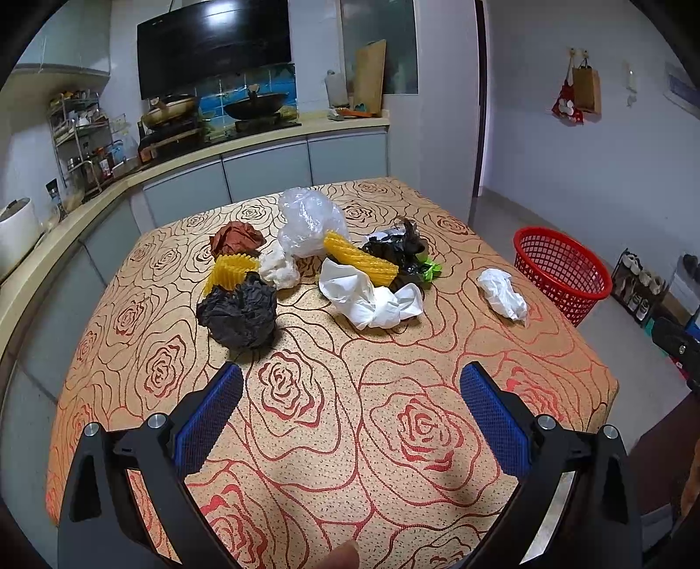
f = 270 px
Operator: Need to know if the kitchen counter at (210, 153) is further from the camera than the rose-patterned table at (393, 437).
Options: Yes | No
Robot: Yes
Operator: Camera distance of the brown wad at (236, 238)?
Options: 498 mm | 343 mm
Robot: 343 mm
Operator: Guess how far the black bag at (400, 249) is from the lens.
Options: 268 mm | 587 mm | 396 mm | 181 mm
Robot: 268 mm
Operator: Which is farther away in this picture, the lone white paper wad at (502, 293) or the black crumpled wad at (238, 313)?
Options: the black crumpled wad | the lone white paper wad
Robot: the lone white paper wad
